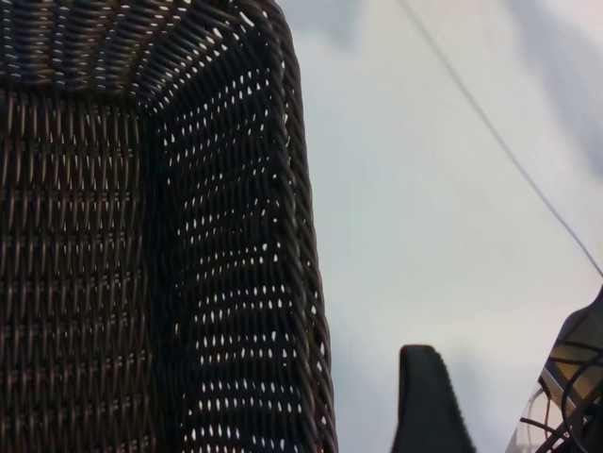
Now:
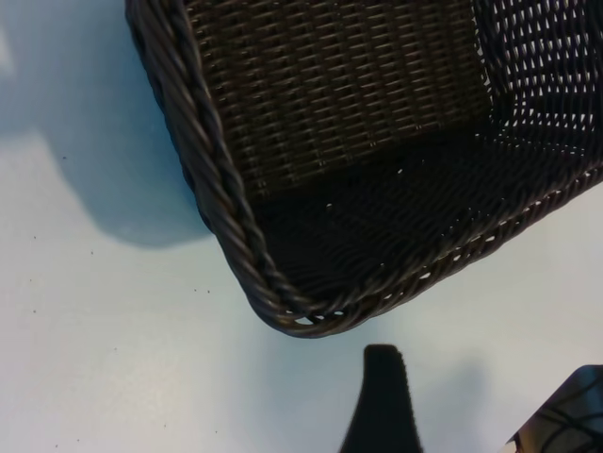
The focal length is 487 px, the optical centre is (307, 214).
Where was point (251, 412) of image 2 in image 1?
out of view
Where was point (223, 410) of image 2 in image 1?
out of view
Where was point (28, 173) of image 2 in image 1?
out of view
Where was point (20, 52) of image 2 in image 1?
out of view
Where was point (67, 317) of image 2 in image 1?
out of view
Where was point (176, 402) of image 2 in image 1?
out of view
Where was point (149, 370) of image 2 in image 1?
out of view
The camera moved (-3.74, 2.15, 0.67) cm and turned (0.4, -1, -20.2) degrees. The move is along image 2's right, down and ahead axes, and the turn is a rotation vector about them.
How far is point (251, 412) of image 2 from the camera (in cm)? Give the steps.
In image 1: out of view, so can't triangulate
Depth by eye ~ 22.2 cm
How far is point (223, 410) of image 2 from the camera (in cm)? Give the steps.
In image 1: out of view, so can't triangulate
Depth by eye ~ 21.4 cm
